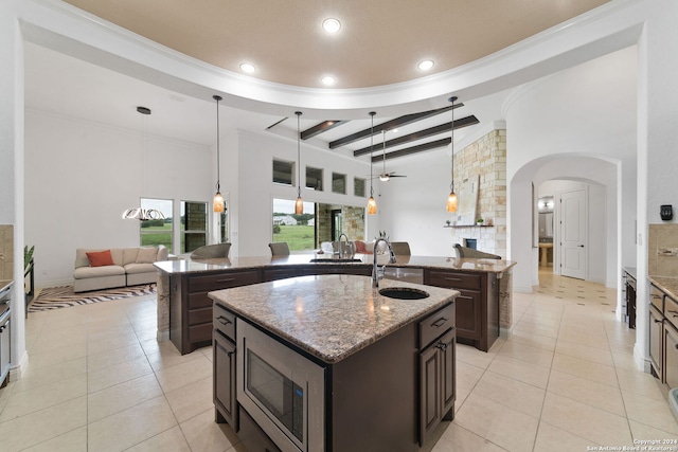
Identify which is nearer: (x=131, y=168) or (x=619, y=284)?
(x=619, y=284)

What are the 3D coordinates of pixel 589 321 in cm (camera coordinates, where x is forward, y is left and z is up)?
(368, -349, -133)

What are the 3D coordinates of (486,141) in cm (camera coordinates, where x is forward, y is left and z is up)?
(595, -333, 191)

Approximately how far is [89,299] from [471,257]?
21.7 ft

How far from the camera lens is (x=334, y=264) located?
352 cm

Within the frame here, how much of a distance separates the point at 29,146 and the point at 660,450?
9.53 m

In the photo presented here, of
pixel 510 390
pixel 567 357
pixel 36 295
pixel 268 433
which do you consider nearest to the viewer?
pixel 268 433

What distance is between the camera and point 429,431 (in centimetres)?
154

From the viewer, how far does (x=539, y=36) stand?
260 centimetres

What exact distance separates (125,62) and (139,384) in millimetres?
3049

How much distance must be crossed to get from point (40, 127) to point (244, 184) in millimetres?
4089

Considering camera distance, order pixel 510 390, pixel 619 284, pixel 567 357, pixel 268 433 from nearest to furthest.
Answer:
pixel 268 433 < pixel 510 390 < pixel 567 357 < pixel 619 284

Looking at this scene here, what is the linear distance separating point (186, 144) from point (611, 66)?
8687 mm

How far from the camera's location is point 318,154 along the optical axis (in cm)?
805

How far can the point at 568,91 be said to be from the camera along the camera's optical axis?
404 cm

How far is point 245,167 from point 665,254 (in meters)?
6.78

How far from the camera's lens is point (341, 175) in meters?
8.98

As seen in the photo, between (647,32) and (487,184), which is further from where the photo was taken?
(487,184)

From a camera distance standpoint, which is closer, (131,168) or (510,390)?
(510,390)

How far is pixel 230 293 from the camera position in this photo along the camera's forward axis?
1.79 meters

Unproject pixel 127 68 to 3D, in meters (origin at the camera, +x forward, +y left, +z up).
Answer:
(2.73, 2.18, 1.63)

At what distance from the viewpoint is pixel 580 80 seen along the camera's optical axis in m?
3.92

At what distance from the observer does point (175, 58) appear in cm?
286
